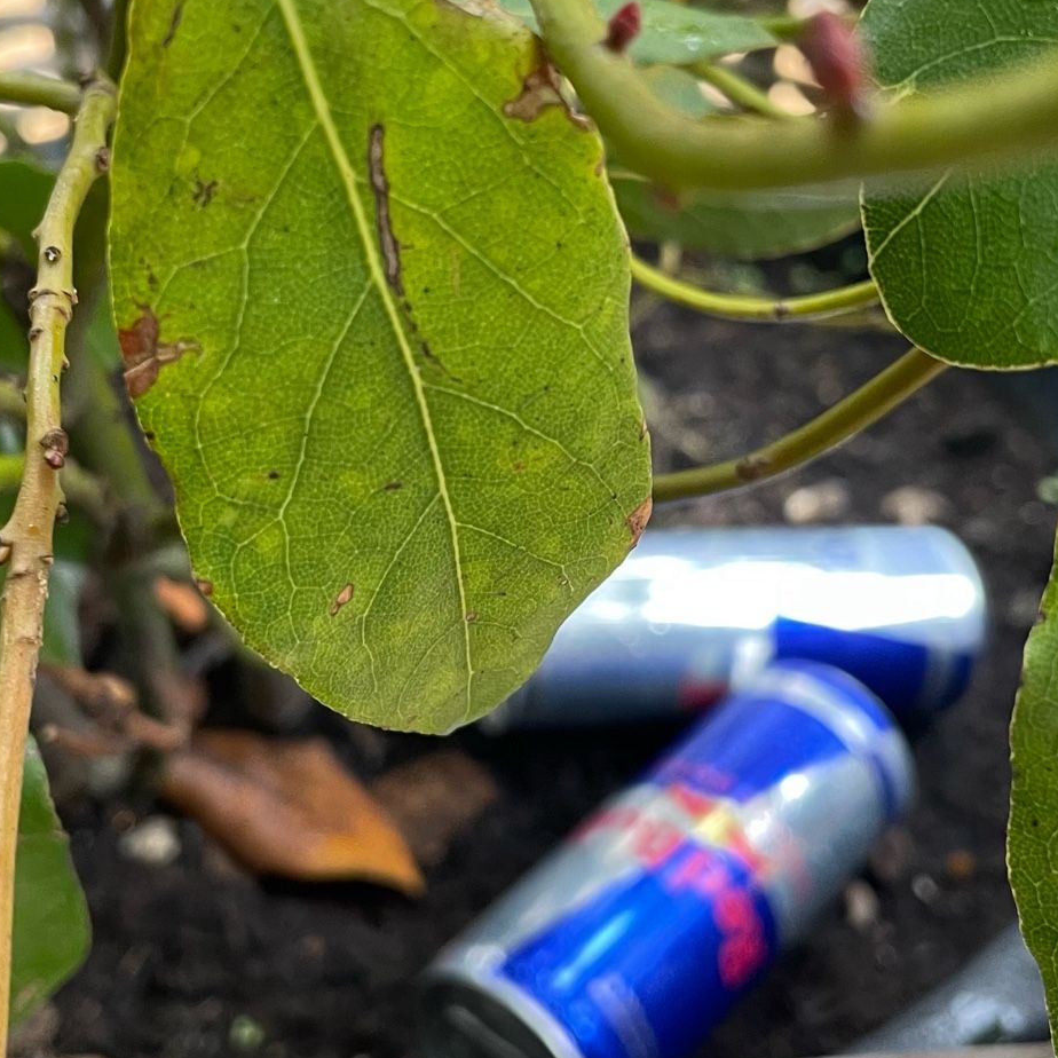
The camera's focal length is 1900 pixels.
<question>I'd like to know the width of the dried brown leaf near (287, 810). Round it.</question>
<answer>About 4 centimetres</answer>
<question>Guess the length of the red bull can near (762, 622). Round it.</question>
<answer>About 13 centimetres</answer>
